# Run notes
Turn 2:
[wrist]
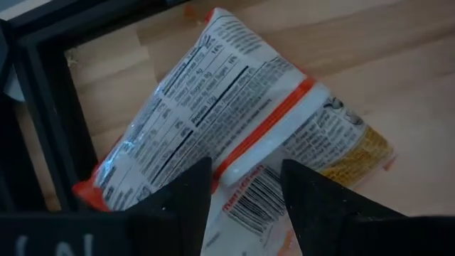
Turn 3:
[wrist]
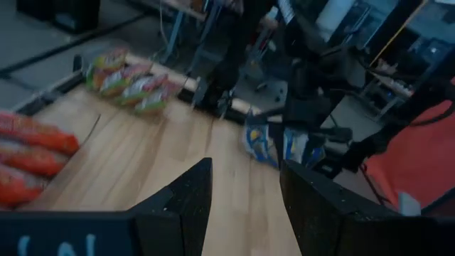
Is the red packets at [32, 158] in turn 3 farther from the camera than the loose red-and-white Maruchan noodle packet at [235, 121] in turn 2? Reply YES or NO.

YES

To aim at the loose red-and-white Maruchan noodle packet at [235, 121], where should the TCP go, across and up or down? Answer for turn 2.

Left by 0.8 cm / up by 2.5 cm

